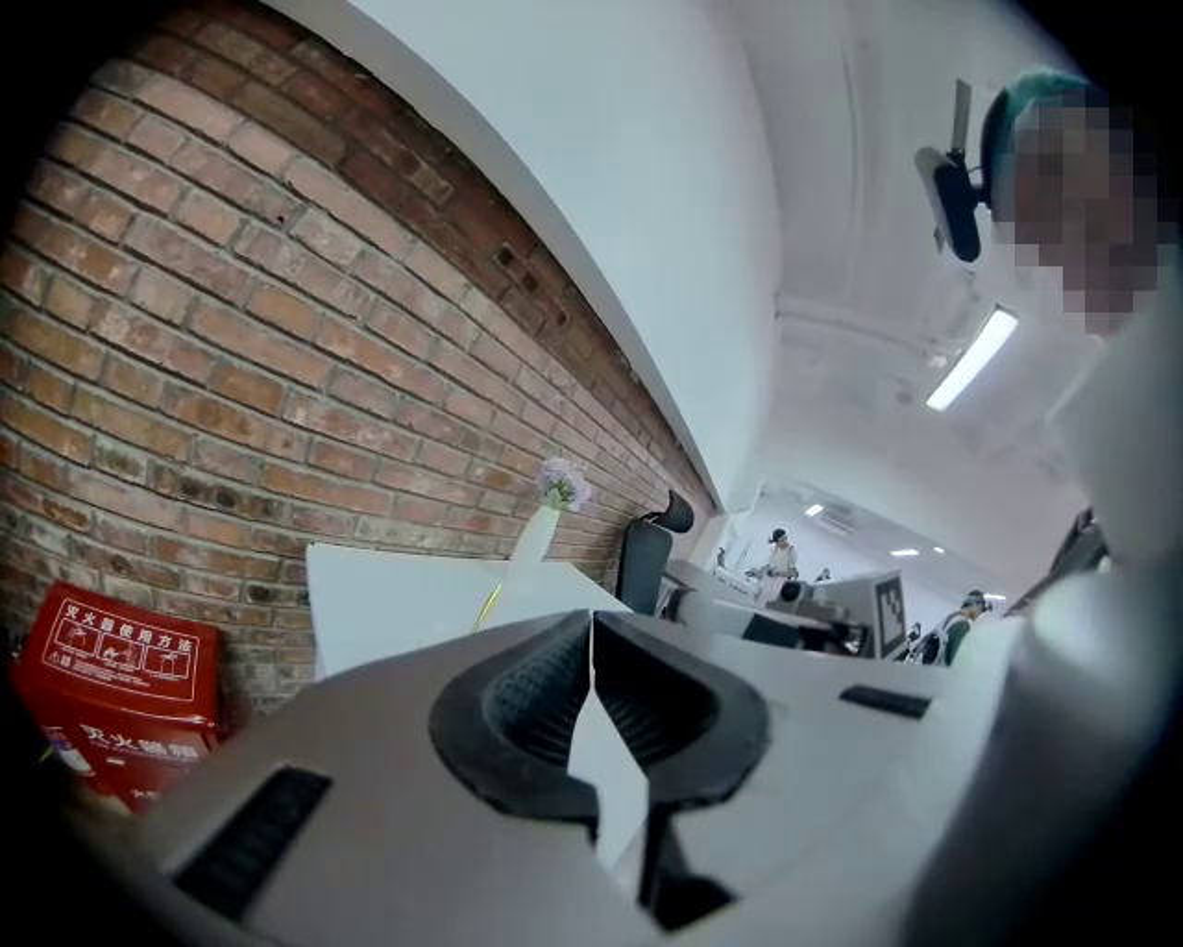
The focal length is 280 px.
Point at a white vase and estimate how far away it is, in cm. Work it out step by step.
Location: (536, 537)
Opposite edges: (522, 565), (550, 509)
Apparent span = sqrt((550 - 522)**2 + (565 - 509)**2) = 63 px
Actual span ~ 16.2 cm
Distance = focal length * actual span / apparent span = 280 * 16.2 / 63 = 72.0 cm
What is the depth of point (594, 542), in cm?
116.2
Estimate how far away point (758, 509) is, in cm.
441.5
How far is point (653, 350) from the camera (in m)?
0.707
